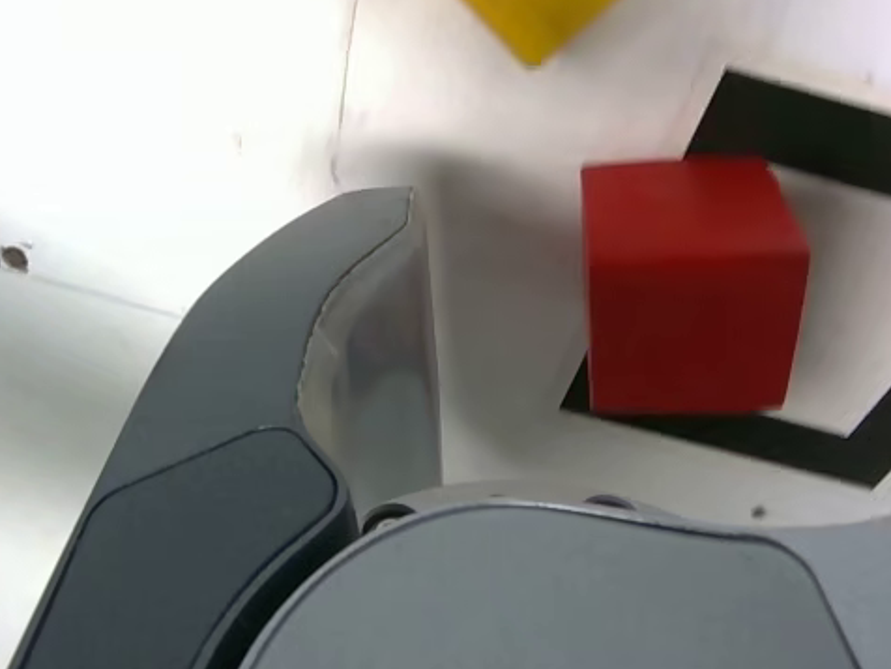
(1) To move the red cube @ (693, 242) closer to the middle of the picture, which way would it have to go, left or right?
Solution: left
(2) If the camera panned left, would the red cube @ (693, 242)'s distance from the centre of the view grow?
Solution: yes
